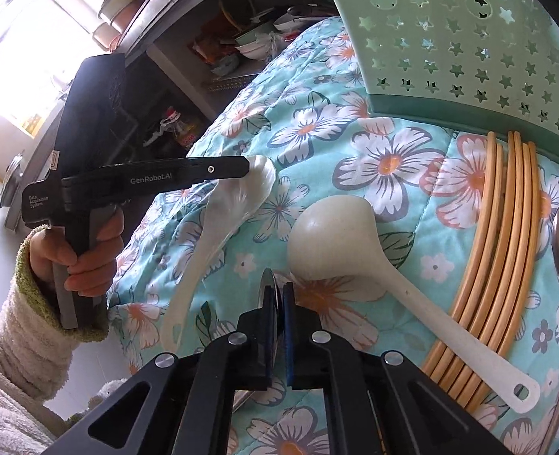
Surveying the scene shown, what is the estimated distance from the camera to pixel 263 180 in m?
0.18

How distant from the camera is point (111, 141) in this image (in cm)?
104.7

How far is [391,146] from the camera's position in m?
0.14

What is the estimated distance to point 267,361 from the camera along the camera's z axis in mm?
72

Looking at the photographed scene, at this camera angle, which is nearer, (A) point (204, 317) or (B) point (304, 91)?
(A) point (204, 317)

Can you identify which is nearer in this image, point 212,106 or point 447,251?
point 447,251

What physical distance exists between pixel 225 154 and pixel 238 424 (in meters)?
0.23

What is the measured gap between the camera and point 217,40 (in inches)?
29.20

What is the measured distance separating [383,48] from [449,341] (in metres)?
0.17

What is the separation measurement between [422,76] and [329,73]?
12.2cm

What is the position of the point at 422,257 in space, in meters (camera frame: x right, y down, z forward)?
(0.077, 0.015, 0.109)

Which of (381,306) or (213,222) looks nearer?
(381,306)

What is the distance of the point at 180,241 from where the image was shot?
0.20 metres

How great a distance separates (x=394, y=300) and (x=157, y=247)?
204mm

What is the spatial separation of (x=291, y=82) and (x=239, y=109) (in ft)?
0.23

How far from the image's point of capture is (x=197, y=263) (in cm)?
17.3

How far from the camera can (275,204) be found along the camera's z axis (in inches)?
6.71

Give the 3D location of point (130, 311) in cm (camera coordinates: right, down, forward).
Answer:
(-13.9, 7.7, 17.6)

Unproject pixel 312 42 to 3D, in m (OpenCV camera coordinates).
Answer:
(0.049, -0.268, 0.259)

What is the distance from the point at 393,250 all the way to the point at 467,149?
0.298 feet

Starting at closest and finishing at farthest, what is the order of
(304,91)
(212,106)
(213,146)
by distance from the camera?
1. (304,91)
2. (213,146)
3. (212,106)

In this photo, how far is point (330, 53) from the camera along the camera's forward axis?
22.6 cm

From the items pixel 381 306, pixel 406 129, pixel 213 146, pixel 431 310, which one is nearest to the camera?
pixel 431 310
